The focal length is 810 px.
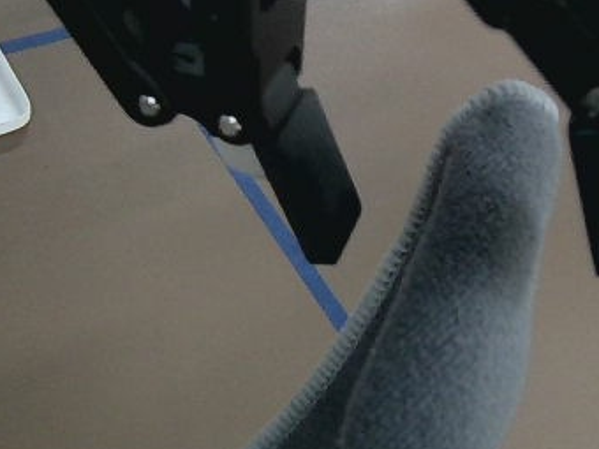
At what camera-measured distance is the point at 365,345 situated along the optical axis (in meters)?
0.19

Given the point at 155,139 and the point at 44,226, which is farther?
the point at 155,139

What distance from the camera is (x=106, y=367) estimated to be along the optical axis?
384mm

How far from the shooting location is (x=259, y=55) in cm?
14.6

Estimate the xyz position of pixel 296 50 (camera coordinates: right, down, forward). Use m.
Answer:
(-0.001, -0.034, 0.159)

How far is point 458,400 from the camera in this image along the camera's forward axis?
0.16 metres

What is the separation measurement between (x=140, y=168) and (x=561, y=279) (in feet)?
0.80

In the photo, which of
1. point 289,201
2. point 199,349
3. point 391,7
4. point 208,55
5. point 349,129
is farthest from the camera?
point 391,7

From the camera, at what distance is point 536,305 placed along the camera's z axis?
44.5cm

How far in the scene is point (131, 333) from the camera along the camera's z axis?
395mm

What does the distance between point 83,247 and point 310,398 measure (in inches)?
9.86

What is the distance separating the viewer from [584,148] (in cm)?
14.4

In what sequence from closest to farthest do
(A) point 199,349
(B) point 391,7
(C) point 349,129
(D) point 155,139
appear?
(A) point 199,349 < (D) point 155,139 < (C) point 349,129 < (B) point 391,7

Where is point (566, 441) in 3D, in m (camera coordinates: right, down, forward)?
(0.131, 0.106, 0.403)

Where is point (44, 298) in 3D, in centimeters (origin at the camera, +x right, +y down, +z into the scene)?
(-12.2, 3.5, 39.8)

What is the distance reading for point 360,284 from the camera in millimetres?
432

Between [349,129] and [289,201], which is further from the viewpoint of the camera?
[349,129]

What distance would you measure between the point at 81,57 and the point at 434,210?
356mm

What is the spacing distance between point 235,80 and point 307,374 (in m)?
0.27

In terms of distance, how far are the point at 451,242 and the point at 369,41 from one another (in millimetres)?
385

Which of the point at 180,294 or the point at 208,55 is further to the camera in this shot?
the point at 180,294

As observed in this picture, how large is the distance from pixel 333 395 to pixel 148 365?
0.694 feet

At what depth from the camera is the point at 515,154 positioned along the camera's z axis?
0.614 feet
